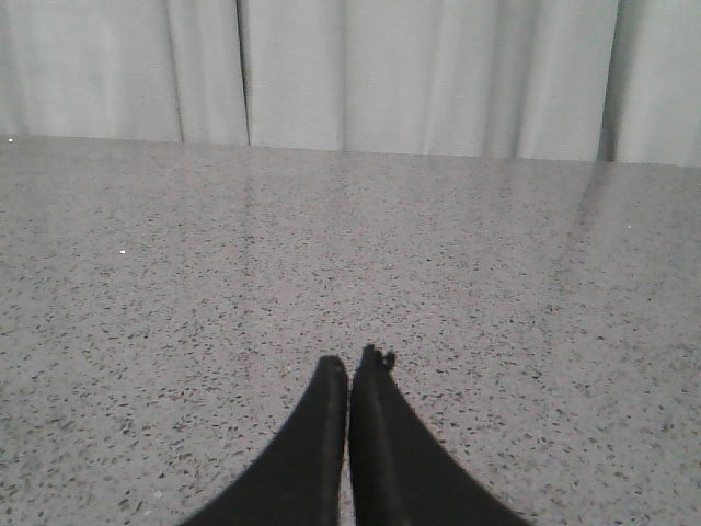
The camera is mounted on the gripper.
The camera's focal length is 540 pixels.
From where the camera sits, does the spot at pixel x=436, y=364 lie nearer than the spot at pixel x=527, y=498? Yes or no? No
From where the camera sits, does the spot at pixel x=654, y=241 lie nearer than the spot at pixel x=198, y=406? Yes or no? No
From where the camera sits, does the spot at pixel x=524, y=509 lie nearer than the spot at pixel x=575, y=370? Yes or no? Yes
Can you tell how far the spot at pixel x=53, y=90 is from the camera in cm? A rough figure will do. Roughly 55 centimeters
